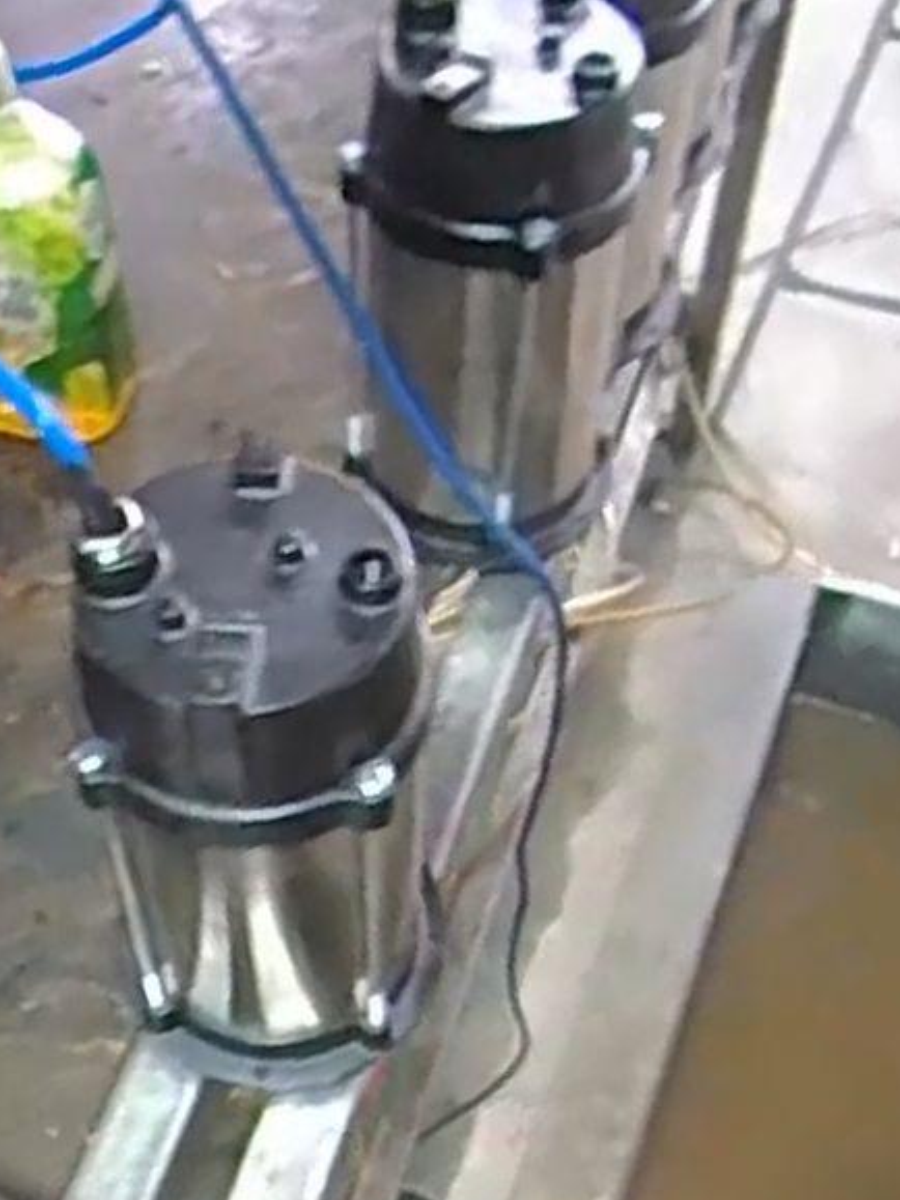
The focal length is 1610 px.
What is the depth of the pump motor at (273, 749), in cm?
61.7
